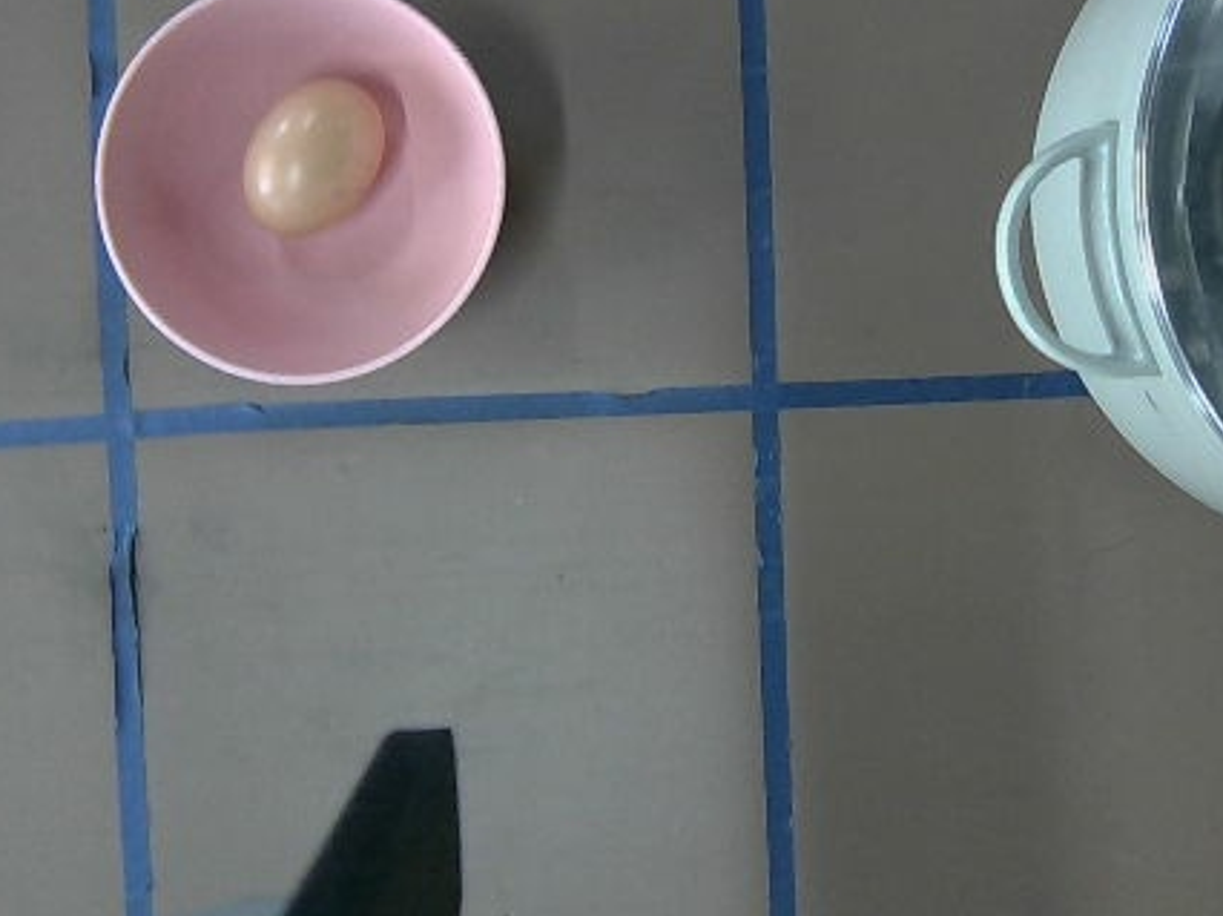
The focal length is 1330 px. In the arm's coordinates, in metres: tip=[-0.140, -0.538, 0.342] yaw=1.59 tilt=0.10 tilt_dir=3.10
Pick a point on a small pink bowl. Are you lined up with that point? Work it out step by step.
Small pink bowl: pixel (325, 305)
Where the gripper would land: (780, 426)
Error right in the picture ≈ -0.169 m
Error up in the picture ≈ 0.047 m
Picture right, in the arm's axes = (cos(yaw), sin(yaw)) = (cos(1.59), sin(1.59)) = (-0.019, 1.000)
Picture up, in the arm's axes = (-sin(yaw), cos(yaw)) = (-1.000, -0.019)
Move = error right * picture right + error up * picture up = -0.169 * (-0.019, 1.000) + 0.047 * (-1.000, -0.019) = (-0.044, -0.170) m
New position = tip + move = (-0.140, -0.538) + (-0.044, -0.170) = (-0.184, -0.708) m
Distance to move = sqrt((-0.044)^2 + (-0.170)^2) = 0.176 m
Lined up (within 0.02 m)? 0.176 >= 0.02, so no
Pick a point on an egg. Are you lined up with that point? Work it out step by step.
Egg: pixel (320, 145)
Where the gripper would land: (780, 426)
Error right in the picture ≈ -0.169 m
Error up in the picture ≈ 0.106 m
Picture right, in the arm's axes = (cos(yaw), sin(yaw)) = (cos(1.59), sin(1.59)) = (-0.019, 1.000)
Picture up, in the arm's axes = (-sin(yaw), cos(yaw)) = (-1.000, -0.019)
Move = error right * picture right + error up * picture up = -0.169 * (-0.019, 1.000) + 0.106 * (-1.000, -0.019) = (-0.103, -0.171) m
New position = tip + move = (-0.140, -0.538) + (-0.103, -0.171) = (-0.243, -0.709) m
Distance to move = sqrt((-0.103)^2 + (-0.171)^2) = 0.200 m
Lined up (within 0.02 m)? 0.200 >= 0.02, so no
